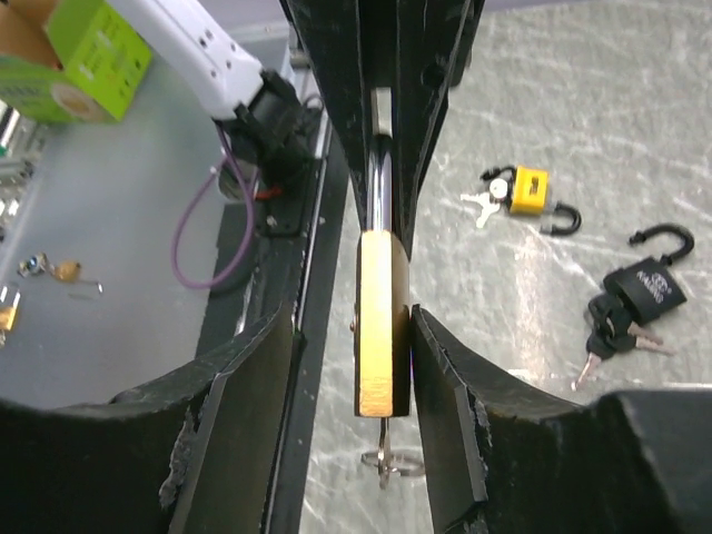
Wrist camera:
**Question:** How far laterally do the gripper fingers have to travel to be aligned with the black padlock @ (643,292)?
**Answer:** 265 millimetres to the right

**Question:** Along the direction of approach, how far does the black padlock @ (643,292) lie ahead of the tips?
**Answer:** 161 millimetres

